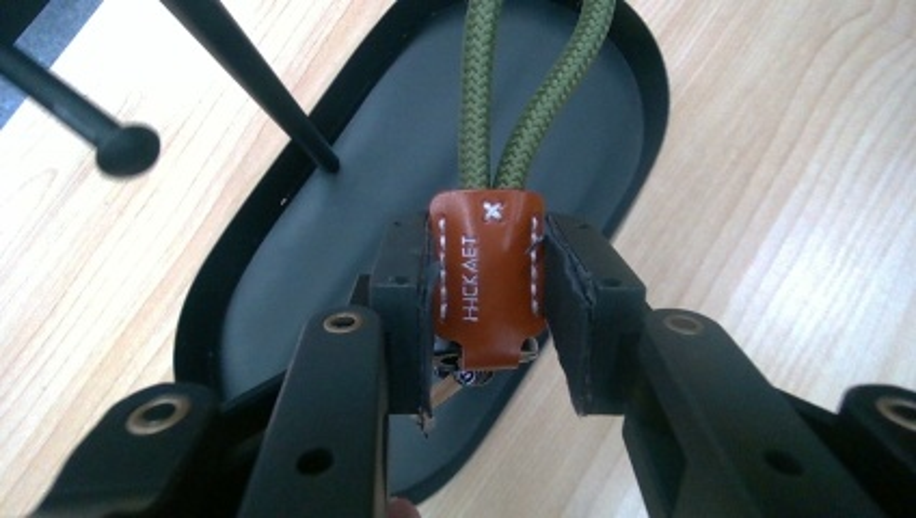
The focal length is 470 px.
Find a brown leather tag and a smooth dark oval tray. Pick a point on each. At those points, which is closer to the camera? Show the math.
Brown leather tag: at (485, 221), depth ≈ 9.1 cm
Smooth dark oval tray: at (297, 244), depth ≈ 25.1 cm
Depths: 9.1 < 25.1
Closer: brown leather tag
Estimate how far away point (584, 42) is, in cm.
10.0
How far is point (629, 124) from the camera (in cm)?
25.2
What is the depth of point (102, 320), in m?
0.25
